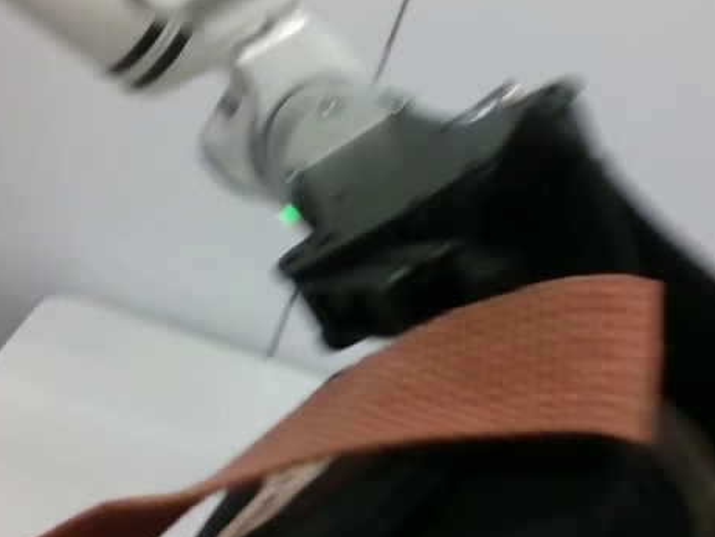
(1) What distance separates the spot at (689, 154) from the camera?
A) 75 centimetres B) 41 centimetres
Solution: A) 75 centimetres
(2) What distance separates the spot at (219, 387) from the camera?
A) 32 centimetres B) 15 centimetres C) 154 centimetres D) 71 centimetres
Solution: D) 71 centimetres
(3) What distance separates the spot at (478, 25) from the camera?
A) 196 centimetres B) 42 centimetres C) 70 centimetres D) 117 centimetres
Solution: C) 70 centimetres
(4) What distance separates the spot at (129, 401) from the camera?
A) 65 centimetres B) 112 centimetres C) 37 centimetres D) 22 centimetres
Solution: A) 65 centimetres
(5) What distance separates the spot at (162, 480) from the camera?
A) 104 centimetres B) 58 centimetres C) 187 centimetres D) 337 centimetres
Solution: B) 58 centimetres
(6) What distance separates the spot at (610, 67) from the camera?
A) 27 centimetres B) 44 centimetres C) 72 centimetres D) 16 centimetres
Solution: C) 72 centimetres
